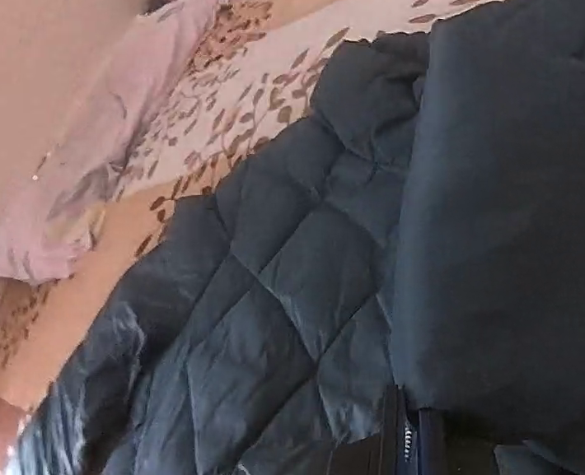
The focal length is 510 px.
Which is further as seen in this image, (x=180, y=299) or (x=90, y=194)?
(x=90, y=194)

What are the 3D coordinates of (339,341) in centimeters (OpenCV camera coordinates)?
(2.6, 5.9, 28.6)

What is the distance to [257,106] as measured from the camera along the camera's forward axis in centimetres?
55.8

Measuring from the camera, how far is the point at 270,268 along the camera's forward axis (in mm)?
351

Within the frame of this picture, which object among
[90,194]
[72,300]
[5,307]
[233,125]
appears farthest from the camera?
[5,307]

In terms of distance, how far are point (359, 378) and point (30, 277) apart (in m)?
0.694

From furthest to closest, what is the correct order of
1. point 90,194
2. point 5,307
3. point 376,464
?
point 5,307, point 90,194, point 376,464

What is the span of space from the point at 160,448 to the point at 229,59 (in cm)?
58.7

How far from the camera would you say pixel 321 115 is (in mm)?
386

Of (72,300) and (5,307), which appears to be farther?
(5,307)

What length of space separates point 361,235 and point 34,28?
1.070m

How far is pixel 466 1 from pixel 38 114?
0.935m

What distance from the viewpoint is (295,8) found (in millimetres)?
688

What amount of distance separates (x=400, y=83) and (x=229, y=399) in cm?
23.9

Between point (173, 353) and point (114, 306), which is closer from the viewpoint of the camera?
point (173, 353)

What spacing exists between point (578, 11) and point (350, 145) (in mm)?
183

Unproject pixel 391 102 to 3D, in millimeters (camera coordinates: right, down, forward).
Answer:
(65, -93, 336)

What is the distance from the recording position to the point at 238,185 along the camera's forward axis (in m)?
0.424

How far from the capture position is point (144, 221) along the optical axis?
61.1 cm

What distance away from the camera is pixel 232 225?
0.401 m

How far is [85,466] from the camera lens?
1.296 feet

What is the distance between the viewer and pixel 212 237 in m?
0.407

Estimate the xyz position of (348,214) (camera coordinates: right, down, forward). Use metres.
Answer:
(0.037, -0.015, 0.338)
